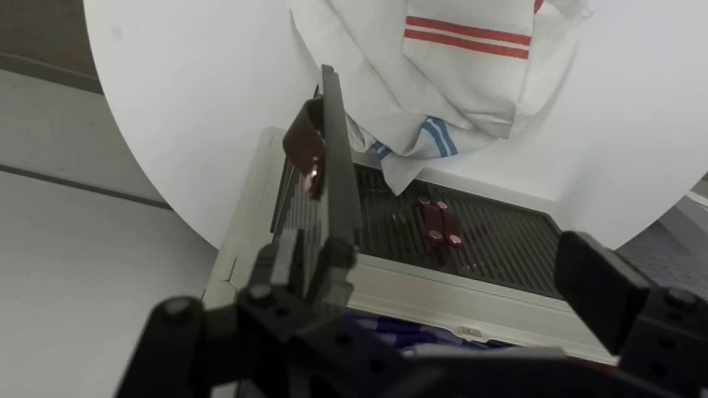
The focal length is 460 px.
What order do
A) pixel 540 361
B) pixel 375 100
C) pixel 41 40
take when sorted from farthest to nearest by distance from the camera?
pixel 41 40 → pixel 375 100 → pixel 540 361

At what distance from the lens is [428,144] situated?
57.8 cm

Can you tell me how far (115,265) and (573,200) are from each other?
2.546 ft

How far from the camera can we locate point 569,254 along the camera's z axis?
0.156 m

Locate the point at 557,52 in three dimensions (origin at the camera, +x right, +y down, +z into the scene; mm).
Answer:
(237, -171, 544)

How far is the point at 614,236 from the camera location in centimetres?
77.2

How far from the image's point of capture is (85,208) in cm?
90.0

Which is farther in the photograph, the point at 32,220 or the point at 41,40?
the point at 41,40

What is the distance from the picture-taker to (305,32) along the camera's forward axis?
21.94 inches

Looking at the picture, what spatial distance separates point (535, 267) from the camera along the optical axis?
1.796 feet

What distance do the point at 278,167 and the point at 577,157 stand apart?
446mm

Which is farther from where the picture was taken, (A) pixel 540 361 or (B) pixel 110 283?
(B) pixel 110 283

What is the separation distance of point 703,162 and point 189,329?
832 mm

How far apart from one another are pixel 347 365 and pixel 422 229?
46.8 centimetres

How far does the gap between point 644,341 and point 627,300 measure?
0.119 ft

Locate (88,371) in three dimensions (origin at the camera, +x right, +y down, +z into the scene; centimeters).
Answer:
(-37.3, 24.3, 63.8)

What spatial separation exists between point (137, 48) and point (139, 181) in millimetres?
479

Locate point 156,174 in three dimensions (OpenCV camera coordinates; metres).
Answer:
(-0.306, -0.039, 0.706)

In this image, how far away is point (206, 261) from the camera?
0.874 metres

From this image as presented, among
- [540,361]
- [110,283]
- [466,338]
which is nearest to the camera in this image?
[540,361]

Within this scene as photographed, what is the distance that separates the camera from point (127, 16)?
1.924 feet

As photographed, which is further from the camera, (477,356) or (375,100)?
(375,100)

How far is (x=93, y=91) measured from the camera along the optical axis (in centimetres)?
132.9
